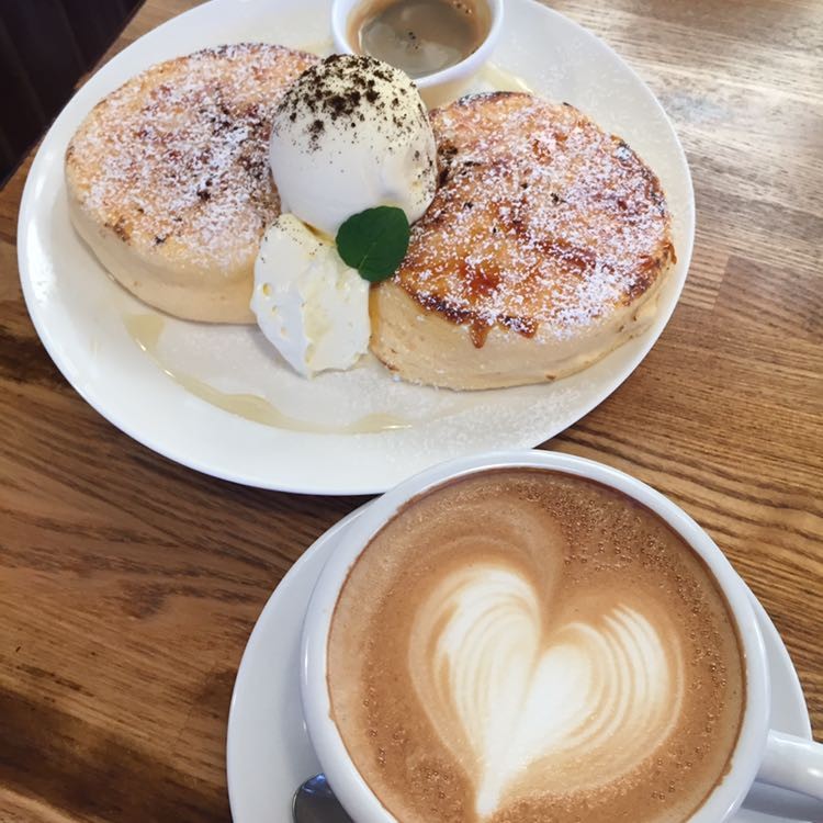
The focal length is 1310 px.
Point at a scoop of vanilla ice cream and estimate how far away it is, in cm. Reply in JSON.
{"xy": [352, 143], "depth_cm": 42.8}
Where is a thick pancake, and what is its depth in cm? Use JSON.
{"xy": [522, 250], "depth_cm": 43.8}
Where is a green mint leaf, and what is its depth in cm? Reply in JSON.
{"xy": [374, 241], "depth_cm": 42.9}
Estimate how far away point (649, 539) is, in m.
0.343
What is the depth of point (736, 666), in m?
0.330
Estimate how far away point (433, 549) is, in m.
0.344
